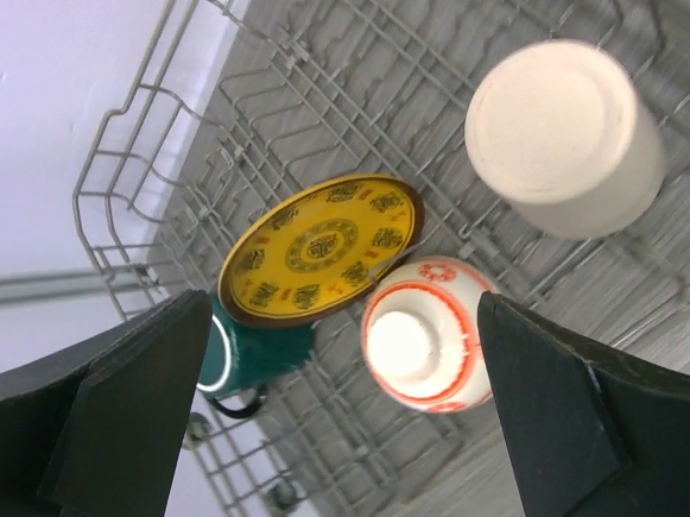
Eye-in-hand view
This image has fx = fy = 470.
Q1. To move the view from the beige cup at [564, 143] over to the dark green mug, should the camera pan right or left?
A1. left

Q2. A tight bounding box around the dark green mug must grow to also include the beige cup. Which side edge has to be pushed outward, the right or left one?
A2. right

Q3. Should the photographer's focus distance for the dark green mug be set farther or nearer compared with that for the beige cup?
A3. farther

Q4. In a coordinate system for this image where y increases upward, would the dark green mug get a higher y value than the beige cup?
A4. no

